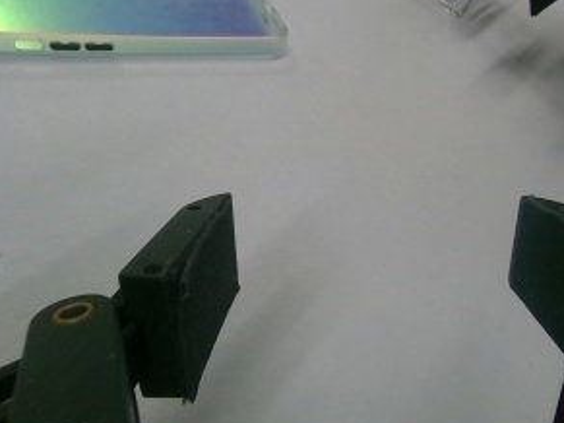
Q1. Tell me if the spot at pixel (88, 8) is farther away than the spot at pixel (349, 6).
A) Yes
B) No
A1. B) No

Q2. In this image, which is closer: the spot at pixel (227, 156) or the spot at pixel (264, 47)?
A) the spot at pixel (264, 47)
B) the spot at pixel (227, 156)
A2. B) the spot at pixel (227, 156)

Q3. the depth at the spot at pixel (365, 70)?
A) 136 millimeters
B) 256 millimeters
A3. B) 256 millimeters

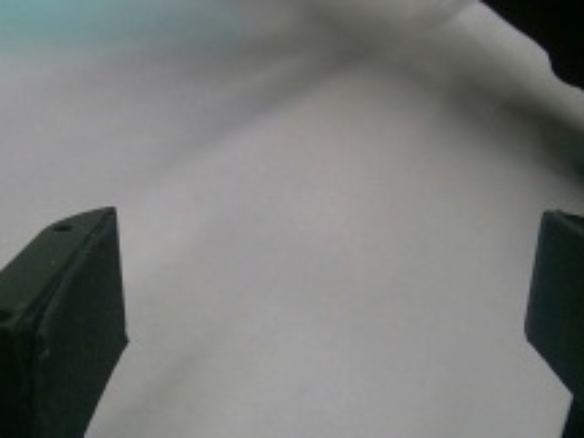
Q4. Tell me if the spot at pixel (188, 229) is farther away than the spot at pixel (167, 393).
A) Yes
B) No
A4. A) Yes

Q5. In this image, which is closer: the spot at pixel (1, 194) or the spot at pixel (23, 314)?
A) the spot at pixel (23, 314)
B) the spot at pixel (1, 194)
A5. A) the spot at pixel (23, 314)

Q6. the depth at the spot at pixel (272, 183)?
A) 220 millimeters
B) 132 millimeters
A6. A) 220 millimeters

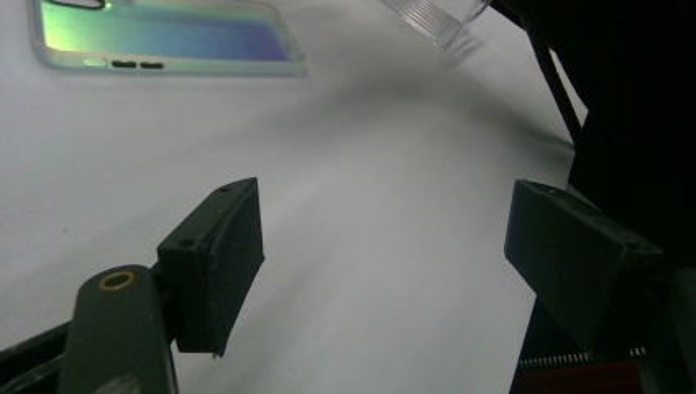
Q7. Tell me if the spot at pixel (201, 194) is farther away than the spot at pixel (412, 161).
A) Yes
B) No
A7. B) No

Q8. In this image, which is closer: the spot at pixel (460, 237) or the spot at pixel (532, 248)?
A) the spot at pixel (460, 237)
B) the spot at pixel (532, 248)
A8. B) the spot at pixel (532, 248)

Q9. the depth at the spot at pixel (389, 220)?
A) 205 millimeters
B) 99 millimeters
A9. A) 205 millimeters

